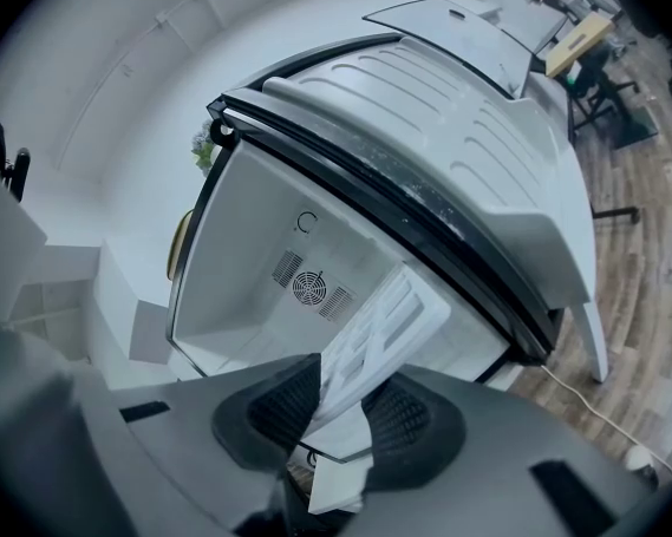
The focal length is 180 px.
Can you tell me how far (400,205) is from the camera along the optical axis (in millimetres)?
113

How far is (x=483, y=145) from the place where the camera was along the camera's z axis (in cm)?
14.5

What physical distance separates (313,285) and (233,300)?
0.19m

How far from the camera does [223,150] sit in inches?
6.68

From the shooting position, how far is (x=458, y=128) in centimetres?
14.5

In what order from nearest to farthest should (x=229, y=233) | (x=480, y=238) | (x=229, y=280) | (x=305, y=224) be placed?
(x=480, y=238)
(x=229, y=233)
(x=229, y=280)
(x=305, y=224)

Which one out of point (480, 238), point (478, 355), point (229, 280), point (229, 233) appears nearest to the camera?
point (480, 238)

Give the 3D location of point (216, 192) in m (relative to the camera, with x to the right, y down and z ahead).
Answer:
(-0.144, -0.092, 0.184)

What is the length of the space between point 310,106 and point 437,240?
143 mm

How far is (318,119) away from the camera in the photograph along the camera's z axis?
110mm

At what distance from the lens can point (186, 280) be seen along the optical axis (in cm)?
21.9

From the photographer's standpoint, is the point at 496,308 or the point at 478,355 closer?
the point at 496,308

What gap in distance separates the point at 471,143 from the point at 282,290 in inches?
16.97

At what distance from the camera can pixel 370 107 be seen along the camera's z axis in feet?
0.44

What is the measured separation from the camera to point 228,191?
7.72 inches

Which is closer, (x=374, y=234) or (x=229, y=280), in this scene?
(x=374, y=234)

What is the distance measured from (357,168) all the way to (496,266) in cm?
12.4

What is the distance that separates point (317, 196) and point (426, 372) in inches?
6.51

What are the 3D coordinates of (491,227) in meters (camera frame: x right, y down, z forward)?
(0.117, -0.032, 0.107)

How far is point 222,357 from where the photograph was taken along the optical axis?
29.8cm

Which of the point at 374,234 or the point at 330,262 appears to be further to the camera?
the point at 330,262

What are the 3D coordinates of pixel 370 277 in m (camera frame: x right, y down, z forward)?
(0.073, 0.020, 0.376)

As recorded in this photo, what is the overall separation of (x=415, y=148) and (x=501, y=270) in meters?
0.11
